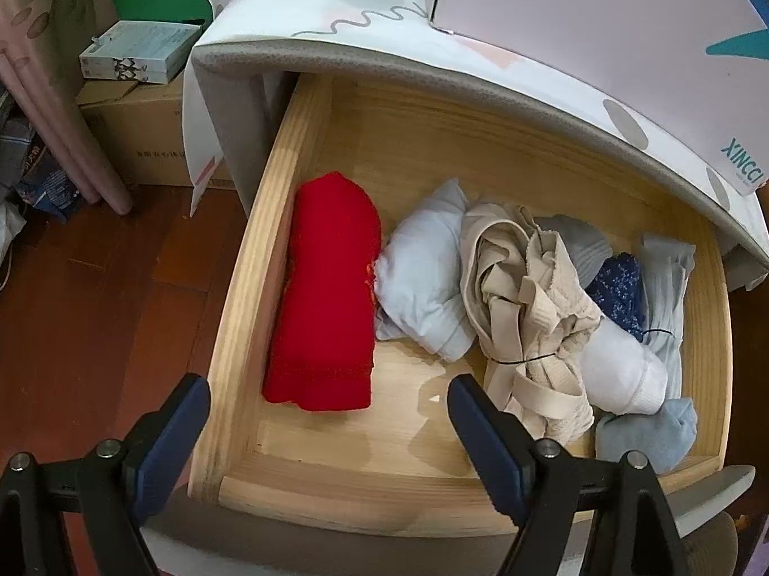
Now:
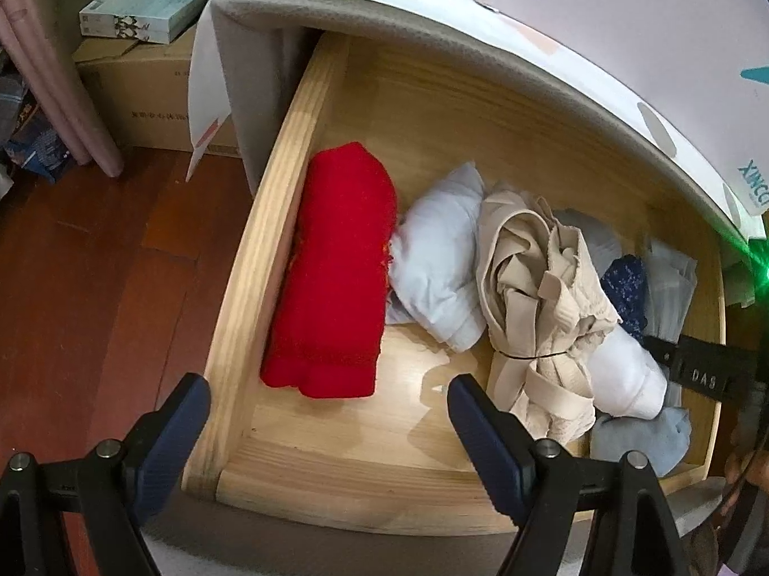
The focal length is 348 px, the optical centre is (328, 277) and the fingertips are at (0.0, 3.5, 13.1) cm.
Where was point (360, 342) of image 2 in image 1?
[352, 357]
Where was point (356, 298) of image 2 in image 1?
[346, 316]
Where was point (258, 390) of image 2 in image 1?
[260, 406]
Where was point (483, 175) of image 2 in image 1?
[466, 190]
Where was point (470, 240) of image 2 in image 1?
[453, 254]
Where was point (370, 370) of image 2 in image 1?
[365, 383]
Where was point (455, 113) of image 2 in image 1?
[440, 131]
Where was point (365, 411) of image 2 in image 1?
[364, 424]
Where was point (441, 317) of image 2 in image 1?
[429, 330]
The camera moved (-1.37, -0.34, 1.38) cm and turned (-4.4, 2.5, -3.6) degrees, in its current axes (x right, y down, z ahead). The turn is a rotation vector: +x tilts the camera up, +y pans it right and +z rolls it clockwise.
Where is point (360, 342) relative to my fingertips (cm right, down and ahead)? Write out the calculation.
Match in image 1: (352, 357)
Lens distortion: small
With the camera's turn undone = (352, 357) rotated by (4.4, -2.5, 3.6) degrees = (332, 330)
Shift in x = 332 - 360 = -28 px
Pixels from centre = 332 - 328 = 4 px
Depth = (focal length * move right - pixels from centre * move ahead) / shift = (348 * (-1.37) - 4 * 1.38) / (-28) = (-476.76 - 5.52) / (-28) = -482.28 / (-28) = 17.2 cm
Right of the camera = (x - centre x) * depth / focal length = (360 - 328) * 17.2 / 348 = 1.6 cm
Down from the camera = (y - centre y) * depth / focal length = (342 - 277) * 17.2 / 348 = 3.2 cm
From the fingertips = (right, down, depth) - fingertips = (1.6, 3.2, 17.2) - (0.0, 3.5, 13.1) = (1.6, -0.3, 4.1) cm
Between the fingers? no
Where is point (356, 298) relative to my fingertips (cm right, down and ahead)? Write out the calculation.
Match in image 1: (346, 316)
Lens distortion: small
With the camera's turn undone = (346, 316) rotated by (4.4, -2.5, 3.6) degrees = (329, 290)
Shift in x = 329 - 356 = -27 px
Pixels from centre = 329 - 328 = 1 px
Depth = (focal length * move right - pixels from centre * move ahead) / shift = (348 * (-1.37) - 1 * 1.38) / (-27) = (-476.76 - 1.38) / (-27) = -478.14 / (-27) = 17.7 cm
Right of the camera = (x - centre x) * depth / focal length = (356 - 328) * 17.7 / 348 = 1.4 cm
Down from the camera = (y - centre y) * depth / focal length = (298 - 277) * 17.7 / 348 = 1.1 cm
From the fingertips = (right, down, depth) - fingertips = (1.4, 1.1, 17.7) - (0.0, 3.5, 13.1) = (1.4, -2.4, 4.6) cm
Between the fingers? no
